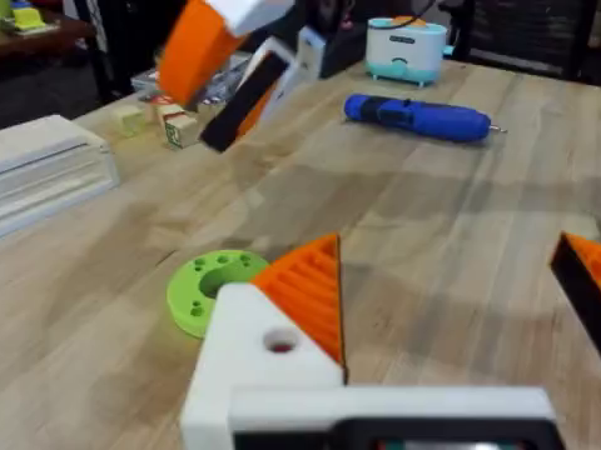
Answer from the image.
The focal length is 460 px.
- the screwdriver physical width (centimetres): 4
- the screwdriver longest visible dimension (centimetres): 21
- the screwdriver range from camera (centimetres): 62
